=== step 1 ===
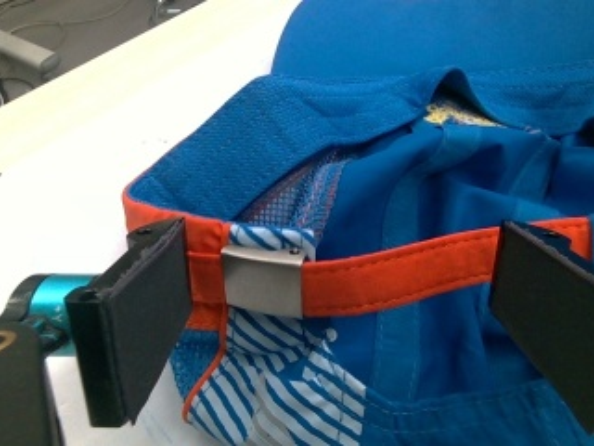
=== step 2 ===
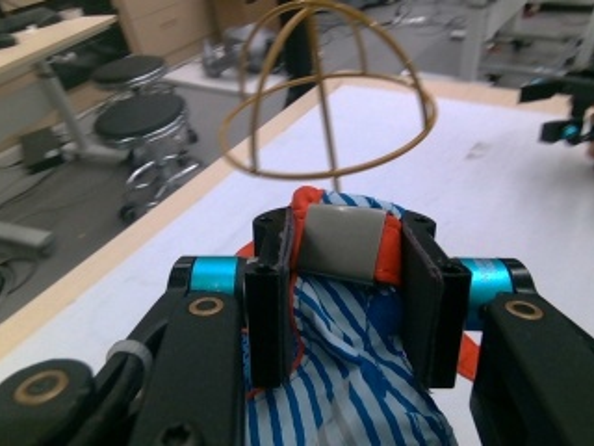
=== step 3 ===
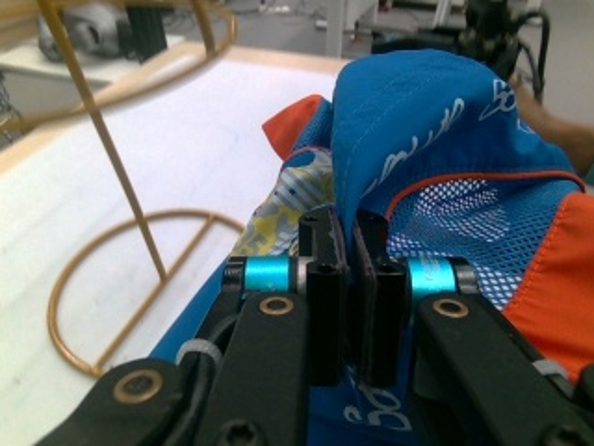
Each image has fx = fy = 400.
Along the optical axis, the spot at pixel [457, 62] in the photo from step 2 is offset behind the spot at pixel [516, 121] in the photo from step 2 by 1837 mm.
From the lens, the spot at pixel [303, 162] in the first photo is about 131 mm away.
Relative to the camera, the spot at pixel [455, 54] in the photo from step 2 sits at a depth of 2527 mm.
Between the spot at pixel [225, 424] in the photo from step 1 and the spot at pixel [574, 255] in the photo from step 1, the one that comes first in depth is the spot at pixel [574, 255] in the photo from step 1.
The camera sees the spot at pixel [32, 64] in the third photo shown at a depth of 2251 mm.
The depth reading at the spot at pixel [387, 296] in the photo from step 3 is 81 mm.
